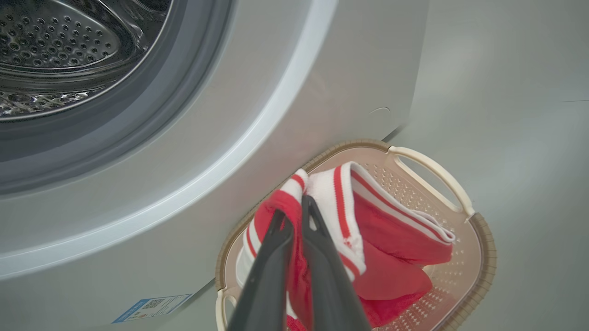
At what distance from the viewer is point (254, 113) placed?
0.234m

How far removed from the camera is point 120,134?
0.191 m

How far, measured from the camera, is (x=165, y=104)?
7.81 inches

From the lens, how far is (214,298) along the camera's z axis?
1.174ft

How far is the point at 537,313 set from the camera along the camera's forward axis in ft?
1.017

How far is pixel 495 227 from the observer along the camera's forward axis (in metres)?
0.374

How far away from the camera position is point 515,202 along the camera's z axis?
0.389 metres
